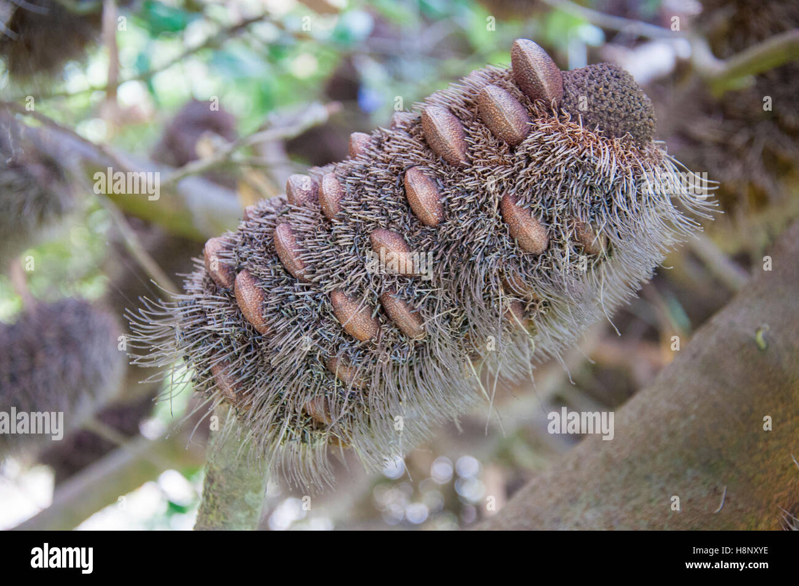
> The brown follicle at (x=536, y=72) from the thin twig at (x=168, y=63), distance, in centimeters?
22.7 centimeters
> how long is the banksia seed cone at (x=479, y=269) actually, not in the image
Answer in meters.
0.126 meters
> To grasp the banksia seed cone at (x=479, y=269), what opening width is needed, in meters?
0.067 meters
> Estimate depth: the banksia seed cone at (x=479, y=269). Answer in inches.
8.1 inches
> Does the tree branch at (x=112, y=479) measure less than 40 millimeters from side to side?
yes
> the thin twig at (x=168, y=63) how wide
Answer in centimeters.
0.3 centimeters
